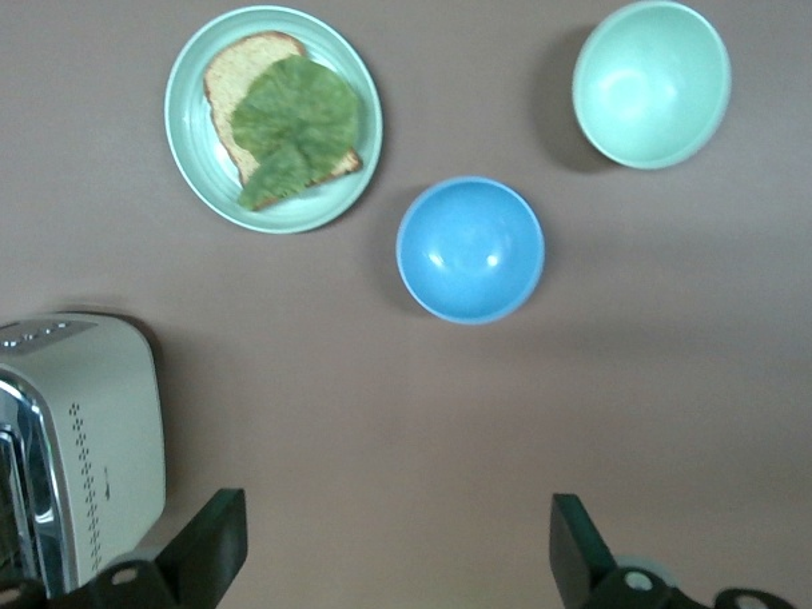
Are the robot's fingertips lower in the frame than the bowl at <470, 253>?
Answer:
yes
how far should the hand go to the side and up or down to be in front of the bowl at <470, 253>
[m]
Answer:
0.049 right; 0.104 up
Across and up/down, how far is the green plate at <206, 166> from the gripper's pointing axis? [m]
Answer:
0.207 left; 0.187 up
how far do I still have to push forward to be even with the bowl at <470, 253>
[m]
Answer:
0.367
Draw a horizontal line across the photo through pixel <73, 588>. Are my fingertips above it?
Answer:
yes
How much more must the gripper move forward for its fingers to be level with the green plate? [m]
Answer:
0.349
